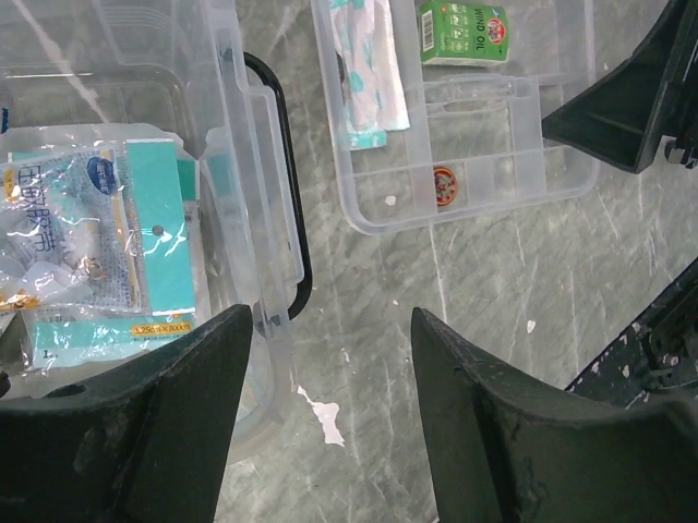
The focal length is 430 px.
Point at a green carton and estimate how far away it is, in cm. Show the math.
Position in the image: (464, 27)
Endpoints: (419, 33), (508, 33)
Apparent size = 508 - 419 = 89 px
Physical size ~ 5.8 cm
Depth = focal length * physical size / apparent size = 430 * 5.8 / 89 = 28.0 cm
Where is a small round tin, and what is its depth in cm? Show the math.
Position in the image: (444, 185)
Endpoints: (444, 167), (448, 205)
Apparent size = sqrt((448 - 444)**2 + (205 - 167)**2) = 38 px
Physical size ~ 2.6 cm
Depth = focal length * physical size / apparent size = 430 * 2.6 / 38 = 29.4 cm
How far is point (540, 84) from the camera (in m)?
0.316
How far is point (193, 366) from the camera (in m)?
0.093
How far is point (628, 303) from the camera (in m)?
0.380
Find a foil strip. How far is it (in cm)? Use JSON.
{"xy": [369, 75], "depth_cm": 26.2}
